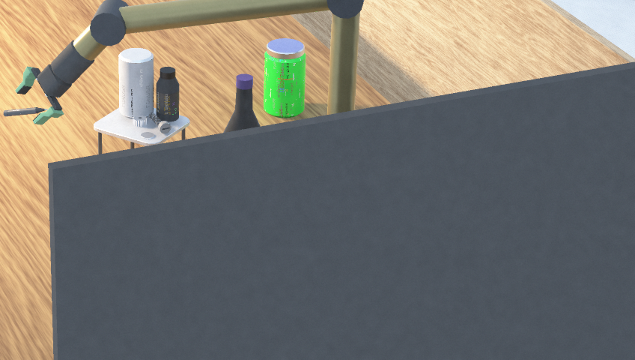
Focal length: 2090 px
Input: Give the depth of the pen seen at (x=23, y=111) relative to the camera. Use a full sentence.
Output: Looking through the camera, the pen seen at (x=23, y=111) is about 3.46 meters away.
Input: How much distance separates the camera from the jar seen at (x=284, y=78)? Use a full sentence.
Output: The camera sees the jar seen at (x=284, y=78) at a depth of 4.21 meters.
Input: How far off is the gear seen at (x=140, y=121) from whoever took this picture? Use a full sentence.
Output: Judging by eye, the gear seen at (x=140, y=121) is 3.96 meters from the camera.
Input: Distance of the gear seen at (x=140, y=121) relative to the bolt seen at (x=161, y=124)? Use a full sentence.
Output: Measured in 3D, the distance from the bolt seen at (x=161, y=124) to the gear seen at (x=140, y=121) is 0.05 meters.
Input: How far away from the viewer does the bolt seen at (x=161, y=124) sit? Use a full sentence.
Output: In this image, the depth of the bolt seen at (x=161, y=124) is roughly 3.93 meters.
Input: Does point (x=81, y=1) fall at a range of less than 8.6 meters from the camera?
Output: Yes.
